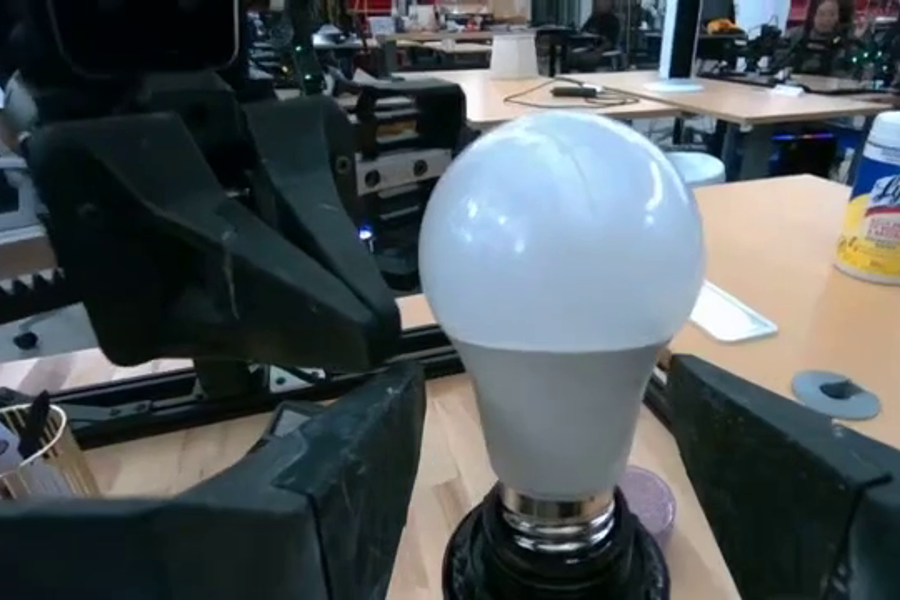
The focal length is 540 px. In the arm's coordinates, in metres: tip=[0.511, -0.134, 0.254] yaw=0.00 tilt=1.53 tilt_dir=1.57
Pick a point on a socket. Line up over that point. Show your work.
Socket: pixel (552, 577)
Where the gripper would land: (547, 386)
Error right in the image: about 0.001 m
Error up in the image: about -0.013 m
Image right, in the arm's axes = (cos(yaw), sin(yaw)) = (cos(0.00), sin(0.00)) = (1.000, 0.000)
Image up, in the arm's axes = (-sin(yaw), cos(yaw)) = (0.000, 1.000)
Move = error right * image right + error up * image up = 0.001 * (1.000, 0.000) + (-0.013) * (0.000, 1.000) = (0.001, -0.013) m
New position = tip + move = (0.511, -0.134) + (0.001, -0.013) = (0.512, -0.147) m
Length of the move = sqrt(0.001^2 + (-0.013)^2) = 0.013 m
Lined up to begin with (within 0.02 m)? 0.013 < 0.02, so yes
